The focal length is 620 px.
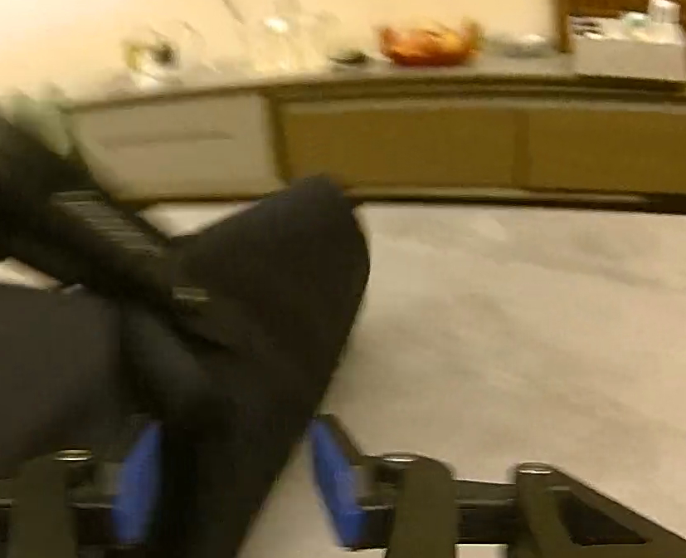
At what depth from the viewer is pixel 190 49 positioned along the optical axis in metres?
1.76

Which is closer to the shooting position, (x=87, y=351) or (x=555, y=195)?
(x=87, y=351)

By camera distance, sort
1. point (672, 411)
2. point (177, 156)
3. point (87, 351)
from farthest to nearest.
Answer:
1. point (177, 156)
2. point (87, 351)
3. point (672, 411)

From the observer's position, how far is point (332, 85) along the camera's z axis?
1.38 metres

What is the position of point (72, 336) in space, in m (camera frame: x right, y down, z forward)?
(-0.195, 0.041, 0.415)

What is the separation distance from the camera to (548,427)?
0.31 m

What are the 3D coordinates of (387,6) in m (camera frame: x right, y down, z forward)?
(0.143, -0.743, 1.579)

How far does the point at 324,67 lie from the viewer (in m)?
1.47

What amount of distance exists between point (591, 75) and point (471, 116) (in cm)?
28.8

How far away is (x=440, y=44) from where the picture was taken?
1392mm

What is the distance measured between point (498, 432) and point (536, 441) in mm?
21

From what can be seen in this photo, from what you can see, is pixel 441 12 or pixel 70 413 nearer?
pixel 70 413

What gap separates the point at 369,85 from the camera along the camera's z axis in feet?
4.47

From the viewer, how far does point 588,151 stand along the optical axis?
1.26m

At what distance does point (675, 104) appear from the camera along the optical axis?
1.17 metres

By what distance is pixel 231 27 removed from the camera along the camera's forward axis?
1701 millimetres

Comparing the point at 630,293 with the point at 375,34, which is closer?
the point at 630,293

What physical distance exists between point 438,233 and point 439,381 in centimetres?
20.6

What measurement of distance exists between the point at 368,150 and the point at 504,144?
1.029ft

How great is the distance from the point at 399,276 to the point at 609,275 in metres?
0.17

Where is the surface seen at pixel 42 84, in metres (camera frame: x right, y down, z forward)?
(-1.036, -0.706, 1.921)

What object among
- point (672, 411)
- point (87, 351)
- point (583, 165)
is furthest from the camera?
point (583, 165)

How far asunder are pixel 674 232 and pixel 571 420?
289mm
